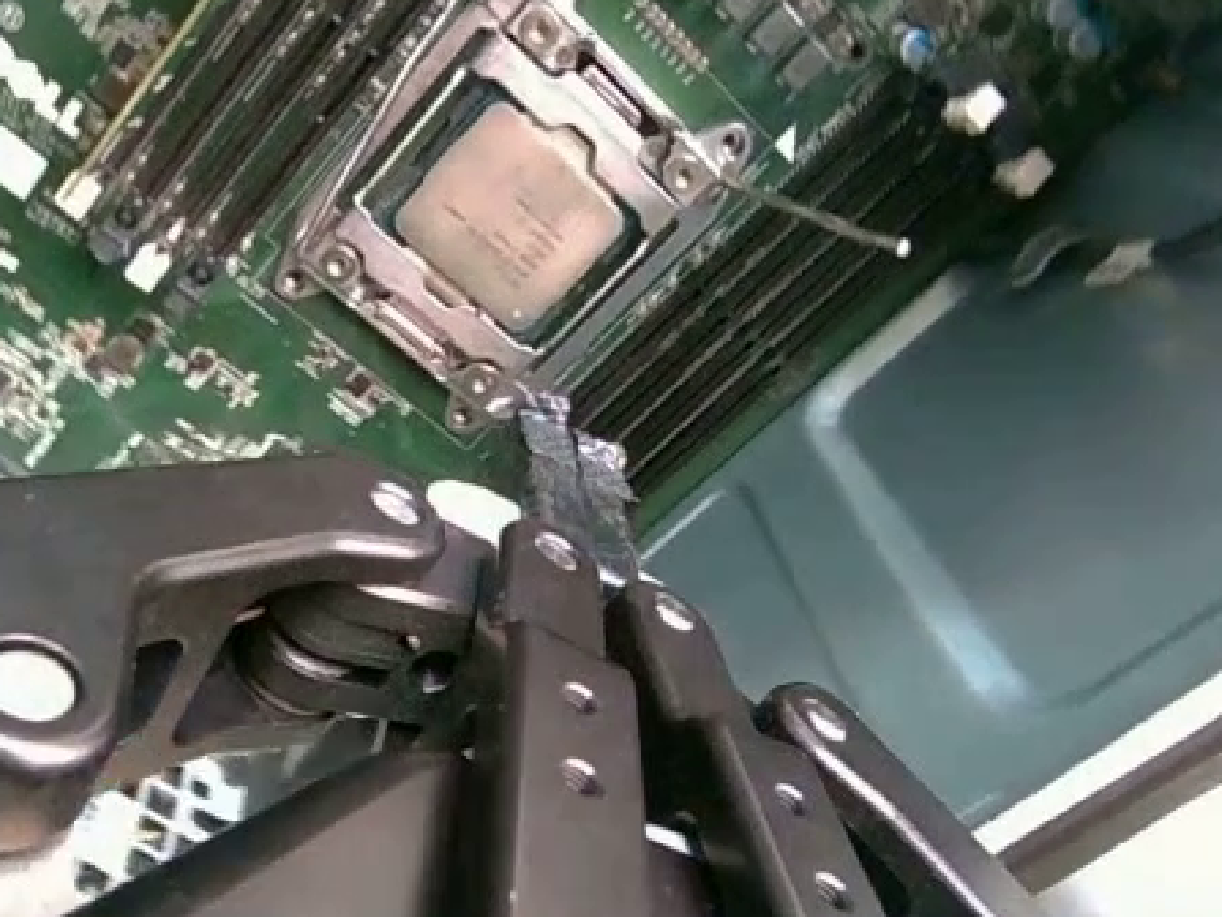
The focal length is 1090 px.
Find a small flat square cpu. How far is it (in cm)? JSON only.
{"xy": [519, 208], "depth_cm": 25.0}
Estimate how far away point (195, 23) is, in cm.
23.2
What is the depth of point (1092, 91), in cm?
24.6
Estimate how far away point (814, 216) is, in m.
0.255
